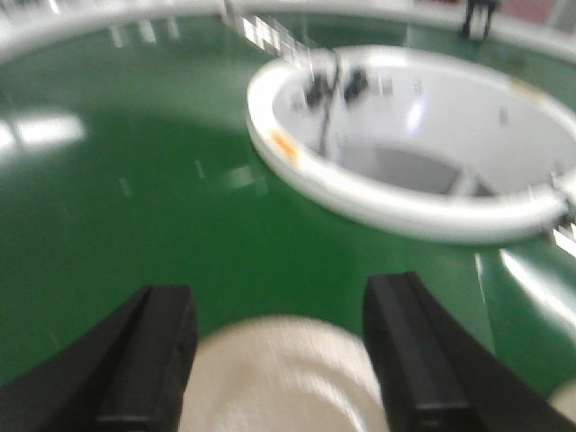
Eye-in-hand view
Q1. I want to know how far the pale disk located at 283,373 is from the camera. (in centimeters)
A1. The pale disk located at 283,373 sits 38.8 centimeters from the camera.

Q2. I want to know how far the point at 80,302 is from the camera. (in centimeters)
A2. The point at 80,302 sits 45.3 centimeters from the camera.

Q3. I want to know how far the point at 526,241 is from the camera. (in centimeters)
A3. The point at 526,241 sits 61.2 centimeters from the camera.

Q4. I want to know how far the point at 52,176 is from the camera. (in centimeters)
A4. The point at 52,176 sits 59.8 centimeters from the camera.

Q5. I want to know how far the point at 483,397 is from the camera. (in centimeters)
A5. The point at 483,397 sits 7.6 centimeters from the camera.

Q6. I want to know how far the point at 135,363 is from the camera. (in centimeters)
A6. The point at 135,363 sits 9.1 centimeters from the camera.

